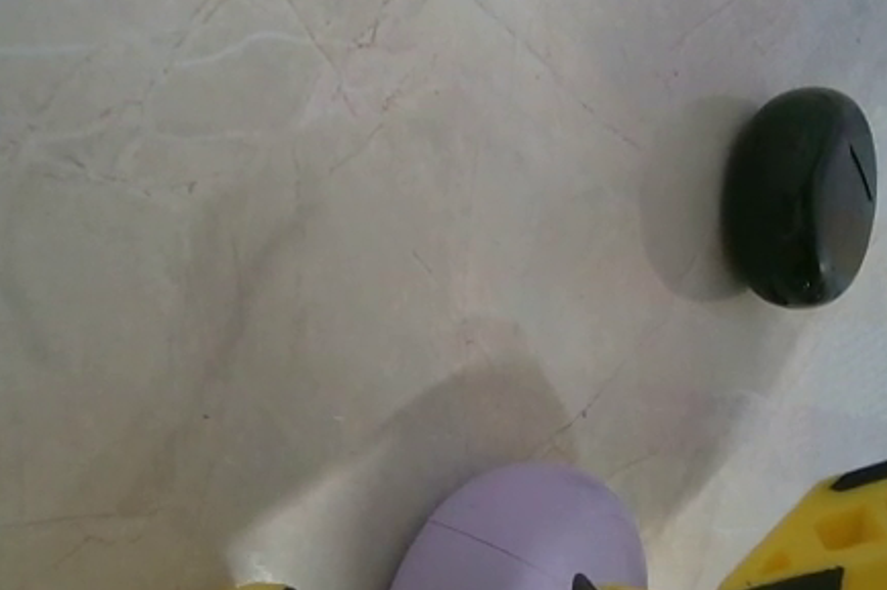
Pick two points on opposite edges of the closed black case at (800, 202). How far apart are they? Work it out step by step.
Physical span ≈ 4.7 cm
Edges: (800, 88), (800, 307)
Span in the image = 307 - 88 = 219 px
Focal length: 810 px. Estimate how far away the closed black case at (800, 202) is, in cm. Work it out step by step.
Depth = focal length * physical span / span in the image = 810 * 4.7 / 219 = 17.4 cm
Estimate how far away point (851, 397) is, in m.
0.260
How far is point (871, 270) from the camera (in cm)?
26.3
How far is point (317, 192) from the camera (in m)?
0.096
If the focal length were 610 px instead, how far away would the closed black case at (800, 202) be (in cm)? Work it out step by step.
Depth = focal length * physical span / span in the image = 610 * 4.7 / 219 = 13.1 cm
